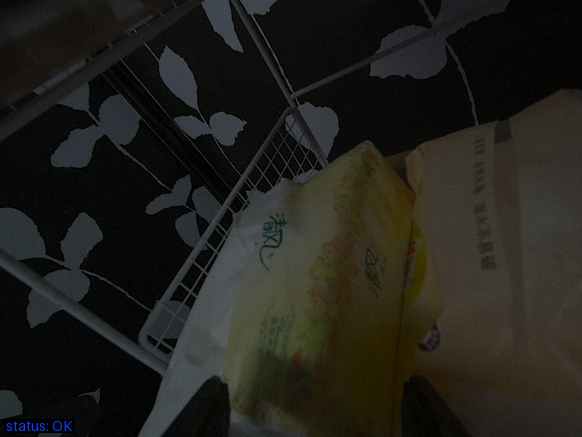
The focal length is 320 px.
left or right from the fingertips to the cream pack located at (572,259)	right
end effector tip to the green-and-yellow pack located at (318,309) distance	2cm
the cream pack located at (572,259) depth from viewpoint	8cm
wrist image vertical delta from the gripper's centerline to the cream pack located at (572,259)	up by 4cm
